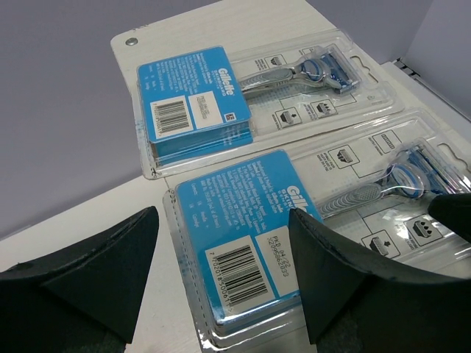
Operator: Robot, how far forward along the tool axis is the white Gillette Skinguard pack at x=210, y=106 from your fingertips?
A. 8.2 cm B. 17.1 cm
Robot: A
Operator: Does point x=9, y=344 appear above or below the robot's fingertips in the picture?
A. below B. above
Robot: A
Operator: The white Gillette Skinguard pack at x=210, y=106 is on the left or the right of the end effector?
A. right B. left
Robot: B
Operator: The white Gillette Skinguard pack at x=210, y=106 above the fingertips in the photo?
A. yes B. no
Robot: A
